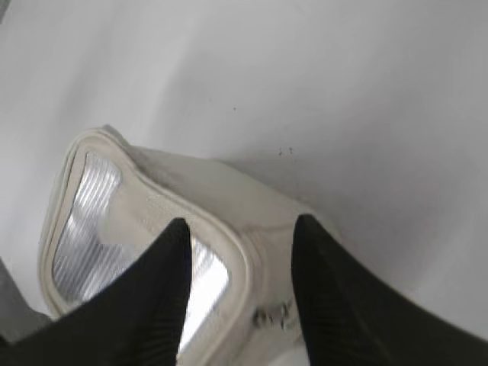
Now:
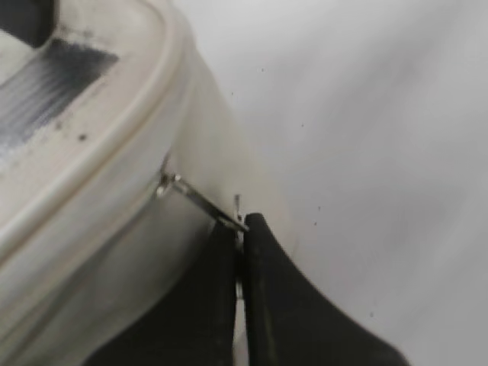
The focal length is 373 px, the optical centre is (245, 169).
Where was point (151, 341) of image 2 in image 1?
on the gripper
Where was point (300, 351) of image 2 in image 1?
on the gripper
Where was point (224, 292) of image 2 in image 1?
on the gripper
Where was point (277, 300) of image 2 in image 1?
on the gripper
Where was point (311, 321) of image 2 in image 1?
on the gripper
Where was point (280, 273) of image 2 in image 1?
on the gripper
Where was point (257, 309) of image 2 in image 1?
on the gripper
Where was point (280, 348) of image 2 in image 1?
on the gripper
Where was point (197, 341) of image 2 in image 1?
on the gripper
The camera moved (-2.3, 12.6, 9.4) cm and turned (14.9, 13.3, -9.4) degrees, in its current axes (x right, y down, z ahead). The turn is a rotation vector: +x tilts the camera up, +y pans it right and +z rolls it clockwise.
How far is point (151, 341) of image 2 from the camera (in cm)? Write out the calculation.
Match in image 1: it moves with the camera, so can't triangulate
Estimated depth ≈ 6.1 cm
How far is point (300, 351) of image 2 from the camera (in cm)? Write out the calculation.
Match in image 1: it moves with the camera, so can't triangulate
Estimated depth ≈ 5.7 cm
